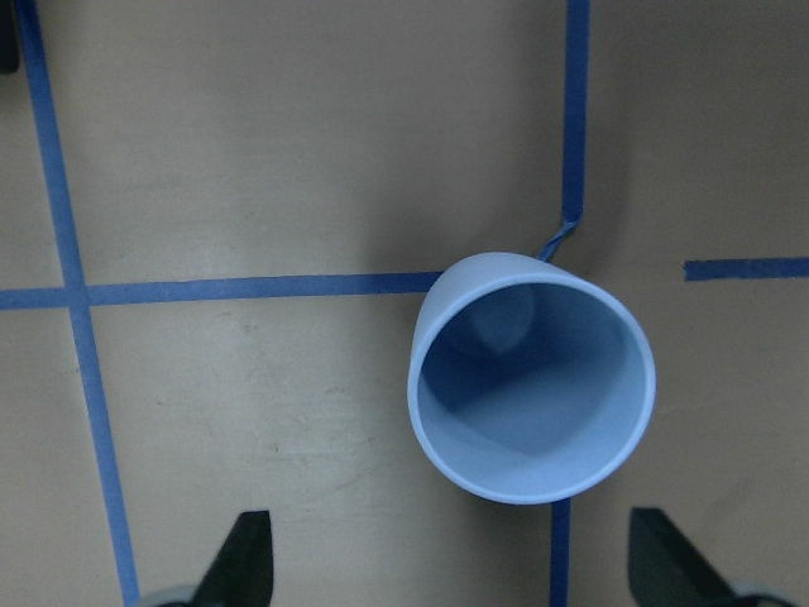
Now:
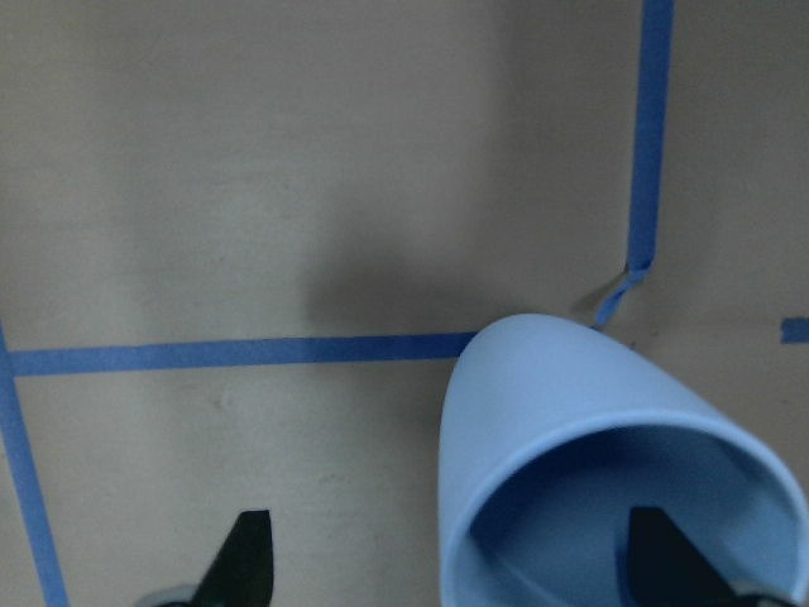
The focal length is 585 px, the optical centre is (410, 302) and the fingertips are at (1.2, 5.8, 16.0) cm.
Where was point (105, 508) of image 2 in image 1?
[155, 415]
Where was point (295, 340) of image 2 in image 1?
[308, 277]
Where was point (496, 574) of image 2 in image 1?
[457, 423]
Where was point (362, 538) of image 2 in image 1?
[359, 440]
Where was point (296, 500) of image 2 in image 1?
[306, 408]
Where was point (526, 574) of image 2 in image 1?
[478, 428]
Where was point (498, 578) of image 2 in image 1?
[459, 426]
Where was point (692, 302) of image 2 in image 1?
[613, 248]
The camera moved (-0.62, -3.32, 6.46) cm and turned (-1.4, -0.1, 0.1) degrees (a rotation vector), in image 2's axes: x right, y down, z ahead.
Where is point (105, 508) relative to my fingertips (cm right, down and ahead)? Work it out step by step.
In image 1: (155, 415)
Lens distortion: small
Corrected for the turn = (155, 415) rotated by (1.4, 0.1, -0.1) degrees = (158, 401)
Disparity in y = 401 − 508 = -107 px
Pixels from centre = 401 − 302 = 99 px
Depth = (focal length × move down − pixels from centre × move ahead) / disparity = (585 × (-3.32) − 99 × 6.46) / (-107) = (-1942.2 − 639.54) / (-107) = -2581.74 / (-107) = 24.1 cm
Right of the camera = (x − centre x) × depth / focal length = (105 − 410) × 24.1 / 585 = -12.6 cm
Down from the camera = (y − centre y) × depth / focal length = (508 − 302) × 24.1 / 585 = 8.5 cm
Offset = (right, down, depth) − fingertips = (-12.6, 8.5, 24.1) − (1.2, 5.8, 16.0) = (-13.8, 2.7, 8.1) cm
Between the fingers? no
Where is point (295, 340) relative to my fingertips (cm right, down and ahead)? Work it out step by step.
In image 1: (308, 277)
Lens distortion: small
Corrected for the turn = (308, 277) rotated by (1.4, 0.1, -0.1) degrees = (309, 263)
Disparity in y = 263 − 340 = -77 px
Pixels from centre = 263 − 302 = -39 px
Depth = (focal length × move down − pixels from centre × move ahead) / disparity = (585 × (-3.32) − (-39) × 6.46) / (-77) = (-1942.2 − (-251.94)) / (-77) = -1690.26 / (-77) = 22.0 cm
Right of the camera = (x − centre x) × depth / focal length = (295 − 410) × 22.0 / 585 = -4.3 cm
Down from the camera = (y − centre y) × depth / focal length = (340 − 302) × 22.0 / 585 = 1.4 cm
Offset = (right, down, depth) − fingertips = (-4.3, 1.4, 22.0) − (1.2, 5.8, 16.0) = (-5.5, -4.4, 6.0) cm
Between the fingers? no
